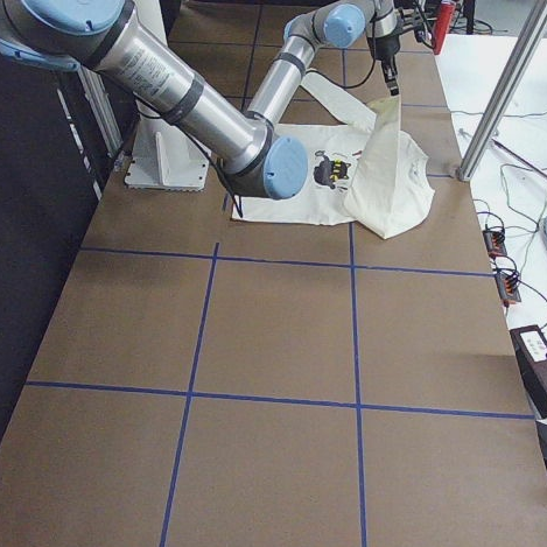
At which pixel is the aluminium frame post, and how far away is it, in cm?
(539, 19), 101.5 cm
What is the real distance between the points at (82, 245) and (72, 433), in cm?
55.3
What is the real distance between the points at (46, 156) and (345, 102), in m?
1.111
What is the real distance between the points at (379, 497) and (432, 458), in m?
0.146
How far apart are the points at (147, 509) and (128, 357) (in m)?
0.348
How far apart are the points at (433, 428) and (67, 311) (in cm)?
96.1
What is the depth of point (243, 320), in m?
1.135
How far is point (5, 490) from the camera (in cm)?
90.3
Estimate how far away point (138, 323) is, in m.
1.126
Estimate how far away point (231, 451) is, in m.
0.947
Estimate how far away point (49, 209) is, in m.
1.178
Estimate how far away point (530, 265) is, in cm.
136.6
